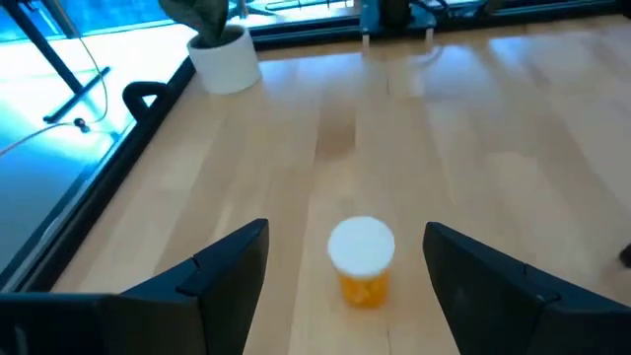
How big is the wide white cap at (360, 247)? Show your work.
True size ≈ 4.5 cm
Edge pixels: (328, 247), (394, 247)
Size in pixels = 394 - 328 = 66 px
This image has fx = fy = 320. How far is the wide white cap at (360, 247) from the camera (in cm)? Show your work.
Depth = focal length * true size / size in pixels = 320 * 4.5 / 66 = 21.8 cm
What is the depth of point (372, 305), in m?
0.251
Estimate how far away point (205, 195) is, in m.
0.364
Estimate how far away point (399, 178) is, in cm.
34.0
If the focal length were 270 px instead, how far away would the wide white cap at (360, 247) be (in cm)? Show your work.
Depth = focal length * true size / size in pixels = 270 * 4.5 / 66 = 18.4 cm
